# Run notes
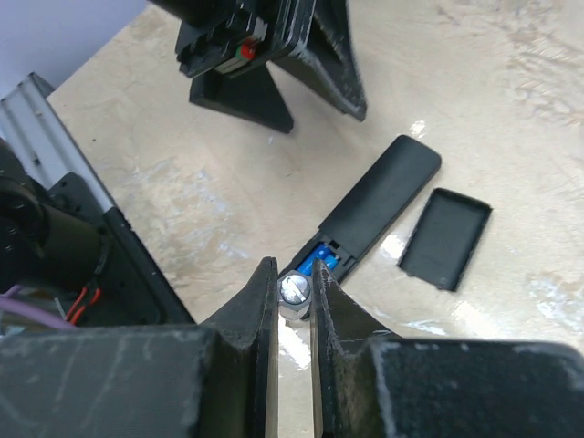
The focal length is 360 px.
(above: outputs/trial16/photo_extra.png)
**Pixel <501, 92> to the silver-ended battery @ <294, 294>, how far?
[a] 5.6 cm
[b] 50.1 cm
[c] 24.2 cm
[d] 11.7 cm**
[c]

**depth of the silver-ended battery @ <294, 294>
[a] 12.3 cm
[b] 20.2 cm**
[a]

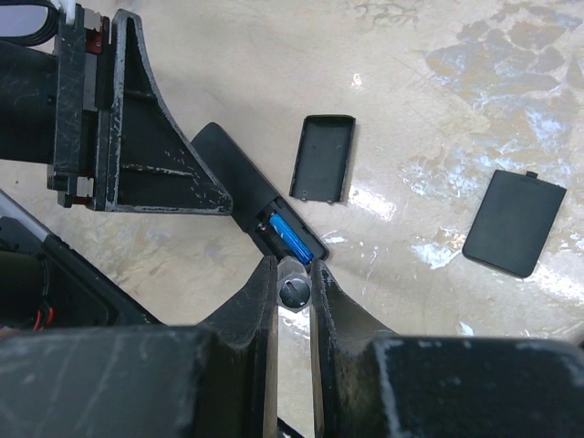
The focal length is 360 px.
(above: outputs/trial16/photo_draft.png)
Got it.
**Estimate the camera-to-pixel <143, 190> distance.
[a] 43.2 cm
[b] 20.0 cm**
[b]

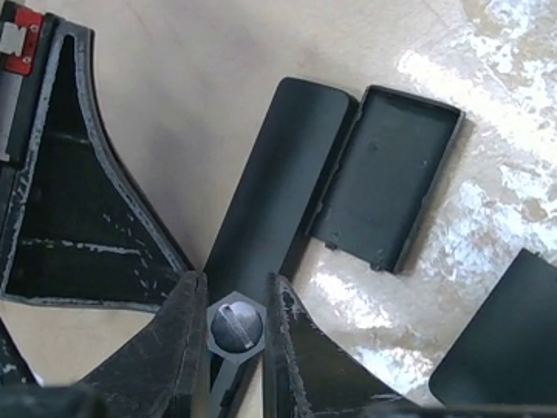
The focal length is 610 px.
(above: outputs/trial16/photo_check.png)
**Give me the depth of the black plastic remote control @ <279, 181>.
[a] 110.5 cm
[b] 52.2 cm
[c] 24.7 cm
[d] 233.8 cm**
[c]

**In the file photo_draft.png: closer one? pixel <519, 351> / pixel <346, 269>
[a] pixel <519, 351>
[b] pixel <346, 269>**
[a]

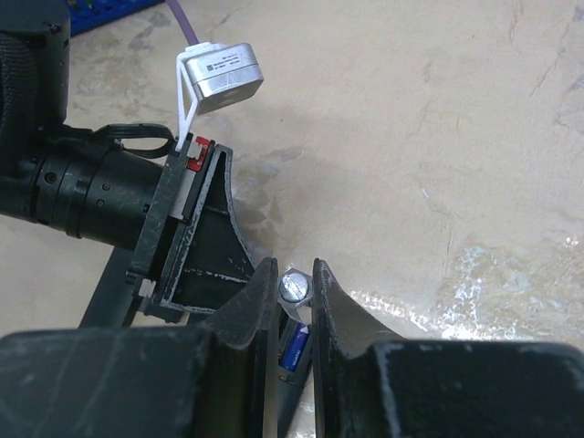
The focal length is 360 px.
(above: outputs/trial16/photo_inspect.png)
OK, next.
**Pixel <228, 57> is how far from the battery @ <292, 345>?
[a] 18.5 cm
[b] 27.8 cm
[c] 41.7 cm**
[a]

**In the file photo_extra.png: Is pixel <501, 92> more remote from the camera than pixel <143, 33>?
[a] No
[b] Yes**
[a]

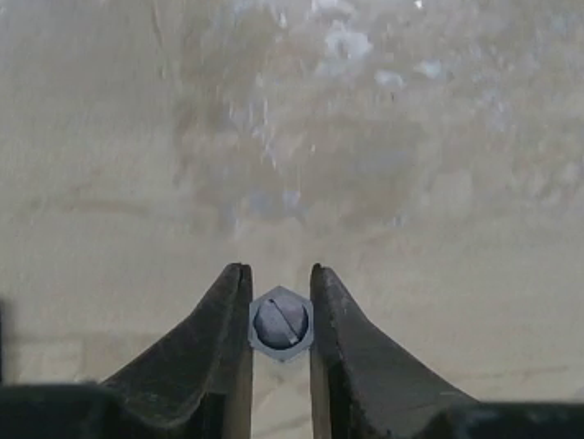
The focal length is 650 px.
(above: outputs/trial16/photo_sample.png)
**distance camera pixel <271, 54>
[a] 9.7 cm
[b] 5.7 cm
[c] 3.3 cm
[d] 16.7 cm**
[d]

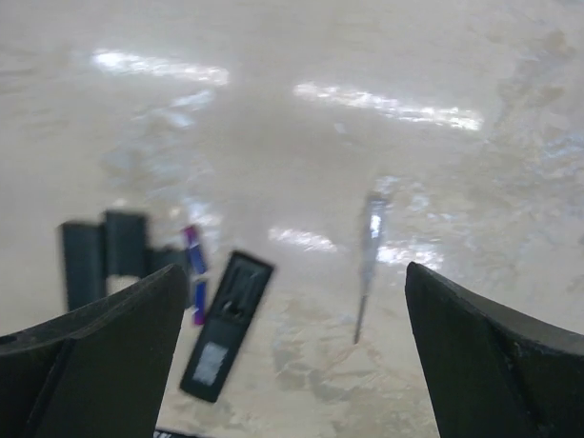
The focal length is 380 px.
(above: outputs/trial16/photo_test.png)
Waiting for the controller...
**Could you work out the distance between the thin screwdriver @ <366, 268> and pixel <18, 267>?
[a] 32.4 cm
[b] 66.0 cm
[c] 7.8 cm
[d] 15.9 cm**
[a]

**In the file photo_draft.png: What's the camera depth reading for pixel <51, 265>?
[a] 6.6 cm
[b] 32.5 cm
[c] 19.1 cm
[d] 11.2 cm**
[b]

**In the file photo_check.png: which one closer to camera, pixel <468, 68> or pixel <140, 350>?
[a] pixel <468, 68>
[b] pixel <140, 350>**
[b]

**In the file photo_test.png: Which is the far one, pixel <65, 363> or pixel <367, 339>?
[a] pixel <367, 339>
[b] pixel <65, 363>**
[a]

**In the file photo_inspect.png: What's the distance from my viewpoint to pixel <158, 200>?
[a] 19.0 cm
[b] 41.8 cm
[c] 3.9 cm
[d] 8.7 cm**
[a]

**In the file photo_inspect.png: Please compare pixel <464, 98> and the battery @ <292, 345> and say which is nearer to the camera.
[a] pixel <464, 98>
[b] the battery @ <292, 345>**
[b]

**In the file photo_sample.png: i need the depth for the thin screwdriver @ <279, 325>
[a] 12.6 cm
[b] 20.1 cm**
[a]

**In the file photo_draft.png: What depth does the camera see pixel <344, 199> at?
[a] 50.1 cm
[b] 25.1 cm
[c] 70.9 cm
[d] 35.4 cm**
[b]

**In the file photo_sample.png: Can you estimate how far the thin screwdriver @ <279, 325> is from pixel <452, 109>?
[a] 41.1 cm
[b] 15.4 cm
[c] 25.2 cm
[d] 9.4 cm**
[d]

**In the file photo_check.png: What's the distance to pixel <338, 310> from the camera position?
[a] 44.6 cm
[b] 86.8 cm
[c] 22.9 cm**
[c]

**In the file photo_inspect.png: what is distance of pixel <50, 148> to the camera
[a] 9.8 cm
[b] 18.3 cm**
[b]

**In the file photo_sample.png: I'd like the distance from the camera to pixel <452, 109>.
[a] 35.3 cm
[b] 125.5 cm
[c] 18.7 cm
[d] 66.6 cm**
[c]

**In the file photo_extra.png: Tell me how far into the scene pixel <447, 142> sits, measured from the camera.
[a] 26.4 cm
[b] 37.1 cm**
[a]

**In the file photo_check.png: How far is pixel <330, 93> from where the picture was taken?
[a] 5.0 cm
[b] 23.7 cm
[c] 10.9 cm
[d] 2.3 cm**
[b]

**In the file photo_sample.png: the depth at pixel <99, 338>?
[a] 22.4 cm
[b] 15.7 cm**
[a]

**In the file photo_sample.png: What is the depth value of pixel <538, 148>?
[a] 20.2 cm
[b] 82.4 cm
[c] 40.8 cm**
[a]

